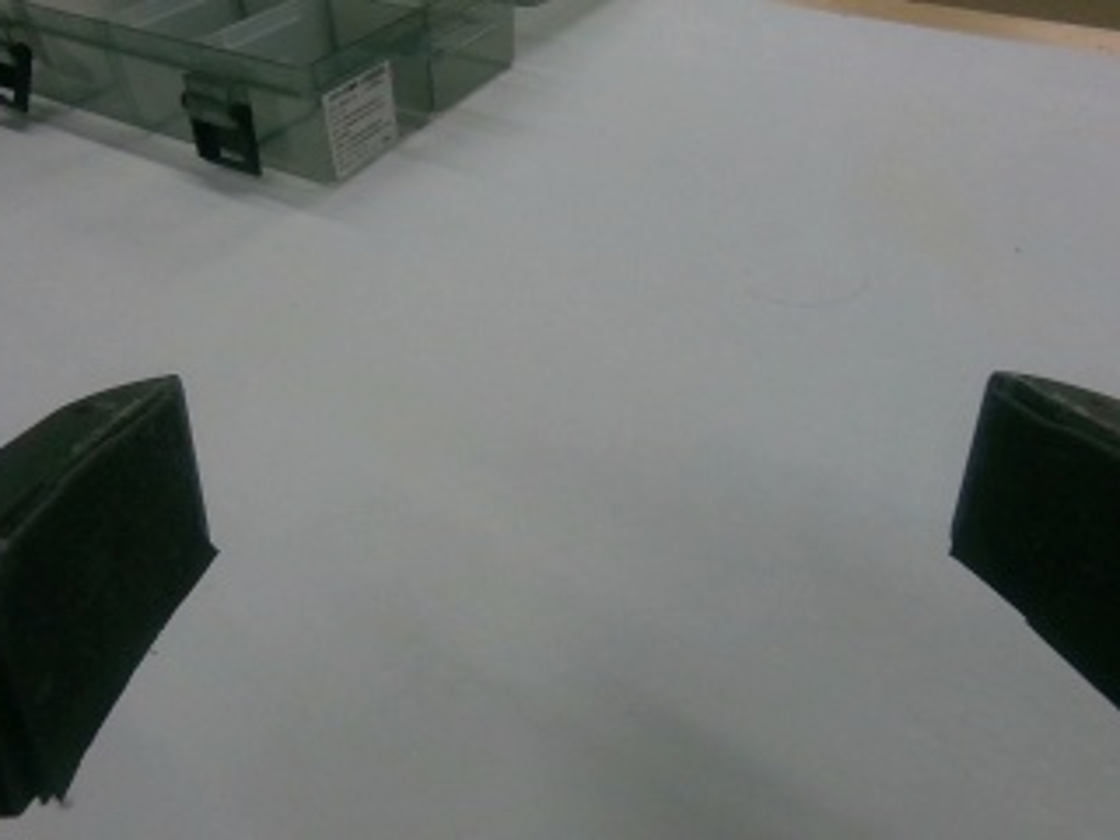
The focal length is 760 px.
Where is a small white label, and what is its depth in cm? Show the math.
Location: (362, 99)
Edge pixels: (355, 79), (370, 159)
Size in pixels = √((370 − 355)² + (159 − 79)²) = 81 px
Physical size ≈ 2.7 cm
Depth = focal length × physical size / size in pixels = 760 × 2.7 / 81 = 25.3 cm
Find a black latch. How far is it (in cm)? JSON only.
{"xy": [8, 61], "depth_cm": 29.2}
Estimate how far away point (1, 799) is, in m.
0.059
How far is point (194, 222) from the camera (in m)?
0.253
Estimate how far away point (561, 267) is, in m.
0.231
